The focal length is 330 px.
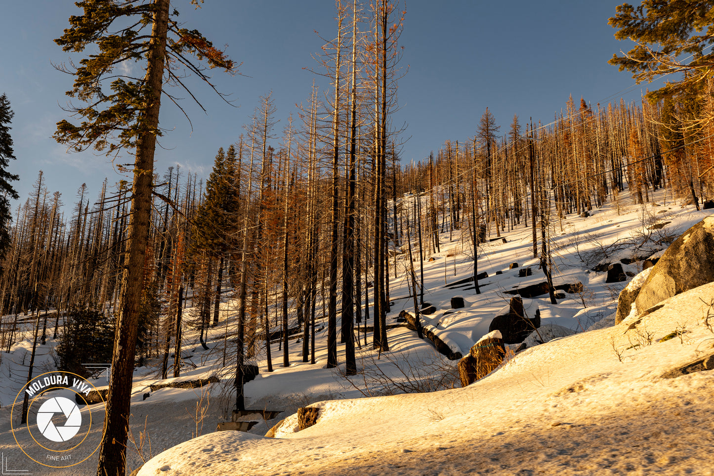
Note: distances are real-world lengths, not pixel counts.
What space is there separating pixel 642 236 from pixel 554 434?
29.0 meters

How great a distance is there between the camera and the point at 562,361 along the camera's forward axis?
4461 mm

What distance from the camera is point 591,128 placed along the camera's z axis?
55.7m

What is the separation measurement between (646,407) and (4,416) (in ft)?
97.2

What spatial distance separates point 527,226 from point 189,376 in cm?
4587

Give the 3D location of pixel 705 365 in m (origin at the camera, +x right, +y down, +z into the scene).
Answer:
(2.65, 0.97, 2.50)

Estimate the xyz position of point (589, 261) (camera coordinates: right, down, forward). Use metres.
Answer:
(17.64, 1.76, 24.89)

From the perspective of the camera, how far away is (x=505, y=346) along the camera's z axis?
7609 millimetres

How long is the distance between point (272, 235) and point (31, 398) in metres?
16.8

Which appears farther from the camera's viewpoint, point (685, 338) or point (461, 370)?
point (461, 370)

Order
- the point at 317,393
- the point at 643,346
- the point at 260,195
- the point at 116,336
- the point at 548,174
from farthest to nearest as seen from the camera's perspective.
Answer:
the point at 548,174
the point at 260,195
the point at 317,393
the point at 116,336
the point at 643,346

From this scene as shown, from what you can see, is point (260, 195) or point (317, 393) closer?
point (317, 393)

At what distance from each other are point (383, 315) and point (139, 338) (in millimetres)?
22150

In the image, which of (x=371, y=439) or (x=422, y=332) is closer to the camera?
(x=371, y=439)

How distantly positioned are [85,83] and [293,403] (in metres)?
13.1

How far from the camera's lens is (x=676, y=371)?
251 centimetres

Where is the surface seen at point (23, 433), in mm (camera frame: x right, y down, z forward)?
(-16405, 9600, 16156)

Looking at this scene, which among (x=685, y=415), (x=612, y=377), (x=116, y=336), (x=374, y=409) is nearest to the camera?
(x=685, y=415)

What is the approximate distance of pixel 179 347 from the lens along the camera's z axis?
21562mm

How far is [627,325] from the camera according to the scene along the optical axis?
4602 mm

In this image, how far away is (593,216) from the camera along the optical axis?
132 ft

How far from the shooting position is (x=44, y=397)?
20578 millimetres

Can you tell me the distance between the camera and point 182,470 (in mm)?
2732
